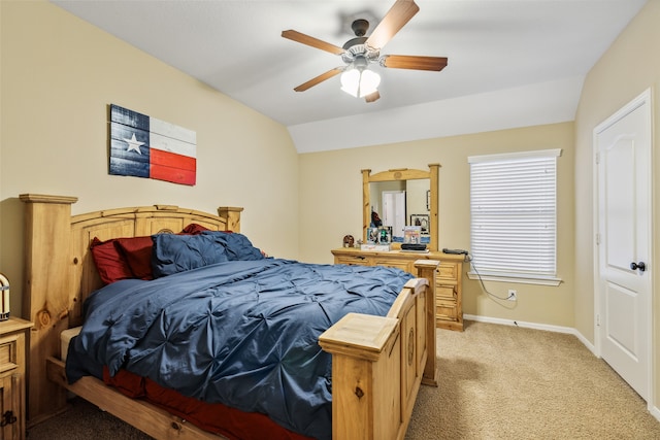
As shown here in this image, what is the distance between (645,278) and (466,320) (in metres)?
1.92

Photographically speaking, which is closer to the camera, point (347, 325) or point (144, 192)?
point (347, 325)

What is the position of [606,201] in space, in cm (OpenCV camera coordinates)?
(235, -16, 255)

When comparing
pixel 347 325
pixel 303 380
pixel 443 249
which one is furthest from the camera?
pixel 443 249

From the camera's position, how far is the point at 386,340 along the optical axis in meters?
0.82

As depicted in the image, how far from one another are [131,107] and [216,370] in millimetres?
2292

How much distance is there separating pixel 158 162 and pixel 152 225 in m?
0.56

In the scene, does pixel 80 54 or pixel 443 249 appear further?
pixel 443 249

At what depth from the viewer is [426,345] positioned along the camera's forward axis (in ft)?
7.34

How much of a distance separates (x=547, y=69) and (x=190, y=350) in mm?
3677

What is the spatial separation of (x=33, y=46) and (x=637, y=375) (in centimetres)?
460

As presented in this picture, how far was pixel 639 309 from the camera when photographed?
2090mm

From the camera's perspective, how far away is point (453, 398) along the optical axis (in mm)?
2062

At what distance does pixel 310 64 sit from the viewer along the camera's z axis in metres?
2.71

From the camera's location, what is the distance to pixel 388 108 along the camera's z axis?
384cm

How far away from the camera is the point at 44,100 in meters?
1.98

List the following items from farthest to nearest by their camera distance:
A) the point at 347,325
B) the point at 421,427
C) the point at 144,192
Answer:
the point at 144,192
the point at 421,427
the point at 347,325

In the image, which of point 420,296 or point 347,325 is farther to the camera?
point 420,296

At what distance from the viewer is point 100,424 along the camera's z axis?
5.97 feet

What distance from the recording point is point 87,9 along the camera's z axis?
2066 millimetres

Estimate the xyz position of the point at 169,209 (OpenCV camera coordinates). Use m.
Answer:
(-1.46, -0.09, 2.74)

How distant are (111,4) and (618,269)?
4180 mm

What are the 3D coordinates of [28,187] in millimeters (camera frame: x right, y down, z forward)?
(-1906, -209, 1898)
